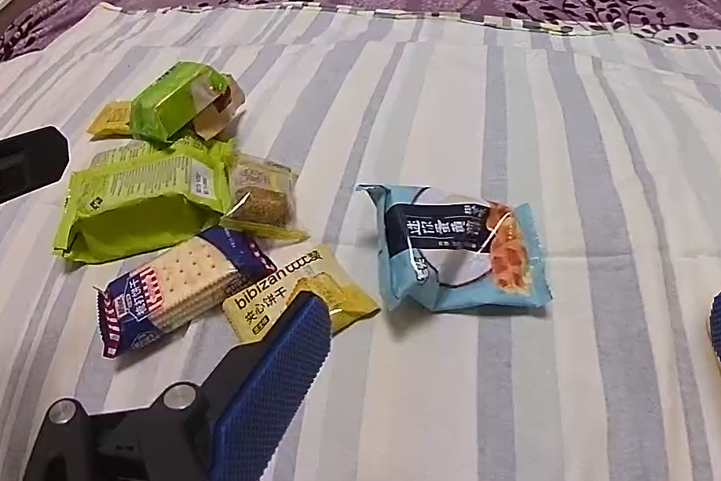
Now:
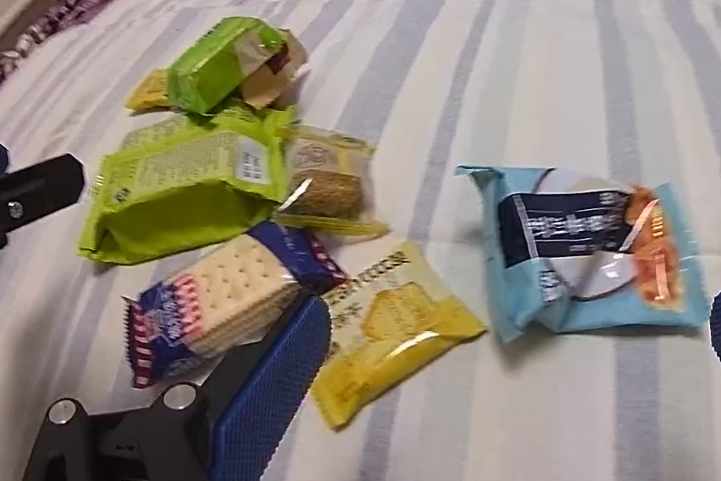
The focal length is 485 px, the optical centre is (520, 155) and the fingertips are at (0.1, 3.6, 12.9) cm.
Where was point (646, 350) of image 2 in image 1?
[502, 325]
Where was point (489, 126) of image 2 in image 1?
[388, 158]
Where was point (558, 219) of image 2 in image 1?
[429, 222]
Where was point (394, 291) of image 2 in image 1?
[310, 279]
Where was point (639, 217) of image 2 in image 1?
[496, 225]
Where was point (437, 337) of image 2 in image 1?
[342, 312]
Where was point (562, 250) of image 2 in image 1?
[431, 244]
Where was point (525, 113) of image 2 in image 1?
[417, 148]
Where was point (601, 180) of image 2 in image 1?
[467, 197]
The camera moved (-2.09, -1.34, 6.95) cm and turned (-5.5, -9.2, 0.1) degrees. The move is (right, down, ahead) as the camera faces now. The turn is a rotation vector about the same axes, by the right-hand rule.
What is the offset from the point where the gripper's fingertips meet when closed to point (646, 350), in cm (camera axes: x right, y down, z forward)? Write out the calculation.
In image 1: (502, 325)
Lens distortion: too large to triangulate
Depth ≈ 18.3 cm
Right of the camera ≈ 5.2 cm
Down from the camera ≈ 8.0 cm
From the fingertips = (right, down, depth) - fingertips = (5.2, 8.0, 18.3) - (0.1, 3.6, 12.9) = (5.1, 4.4, 5.4) cm
If I closed now, would that point be between the fingertips? no
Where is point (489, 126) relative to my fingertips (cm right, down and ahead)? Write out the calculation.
In image 1: (388, 158)
Lens distortion: too large to triangulate
Depth ≈ 27.5 cm
Right of the camera = (x - centre x) · depth / focal length = (489 - 520) · 27.5 / 485 = -1.8 cm
Down from the camera = (y - centre y) · depth / focal length = (126 - 155) · 27.5 / 485 = -1.6 cm
From the fingertips = (right, down, depth) - fingertips = (-1.8, -1.6, 27.5) - (0.1, 3.6, 12.9) = (-1.9, -5.2, 14.6) cm
If I closed now, would that point be between the fingertips? no
